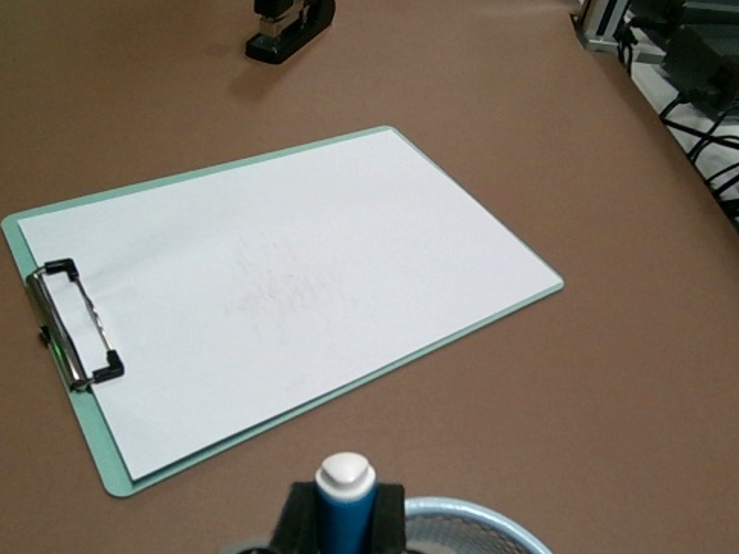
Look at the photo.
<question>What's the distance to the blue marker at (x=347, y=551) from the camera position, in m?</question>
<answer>Maybe 0.144 m.</answer>
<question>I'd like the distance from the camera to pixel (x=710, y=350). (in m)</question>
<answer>About 0.382 m.</answer>
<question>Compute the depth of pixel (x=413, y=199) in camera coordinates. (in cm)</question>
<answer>The depth is 45.6 cm.</answer>
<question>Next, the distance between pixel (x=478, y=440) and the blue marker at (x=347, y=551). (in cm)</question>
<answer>18.1 cm or so.</answer>
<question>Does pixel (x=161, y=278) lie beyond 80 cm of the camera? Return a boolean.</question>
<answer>False</answer>
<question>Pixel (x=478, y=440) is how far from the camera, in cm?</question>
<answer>It's about 31.2 cm away.</answer>
